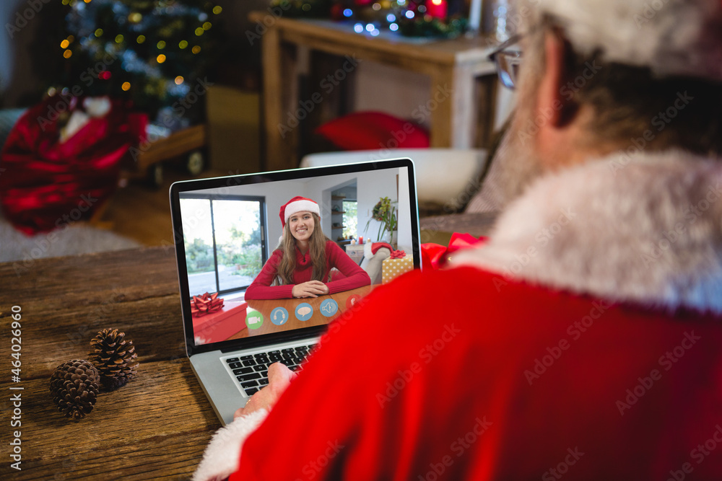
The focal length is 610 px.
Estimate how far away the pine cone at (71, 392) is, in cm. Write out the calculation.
Opposite edges: (74, 359), (74, 418)
Physical size ≈ 7.3 cm
Size in pixels = 418 - 359 = 59 px
Depth = focal length * physical size / size in pixels = 610 * 7.3 / 59 = 75.5 cm
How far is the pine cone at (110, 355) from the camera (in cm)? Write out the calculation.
Opposite edges: (98, 331), (127, 382)
Physical size ≈ 7.6 cm
Size in pixels = sqrt((127 - 98)^2 + (382 - 331)^2) = 59 px
Depth = focal length * physical size / size in pixels = 610 * 7.6 / 59 = 78.6 cm
